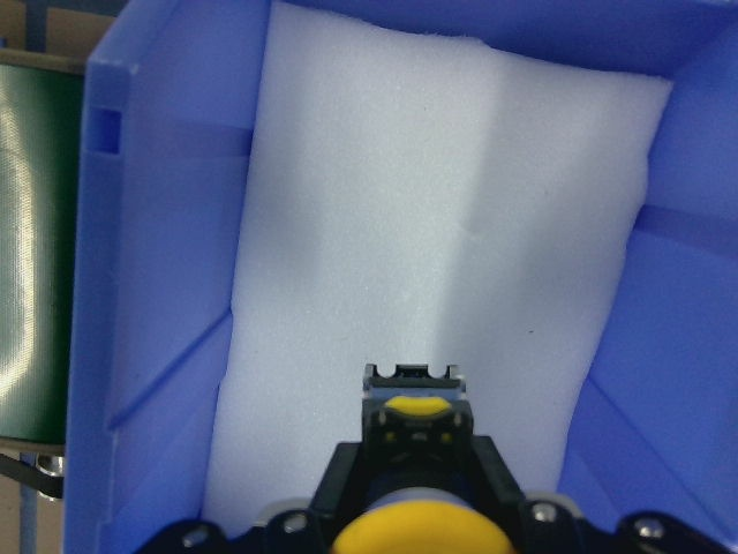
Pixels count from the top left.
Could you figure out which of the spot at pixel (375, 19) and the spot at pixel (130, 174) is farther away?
The spot at pixel (375, 19).

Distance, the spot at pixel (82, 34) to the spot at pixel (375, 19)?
5.7 inches.

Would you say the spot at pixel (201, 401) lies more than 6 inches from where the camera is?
Yep.

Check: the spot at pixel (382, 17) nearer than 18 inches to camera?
Yep.

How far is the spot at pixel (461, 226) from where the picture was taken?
9.4 inches.

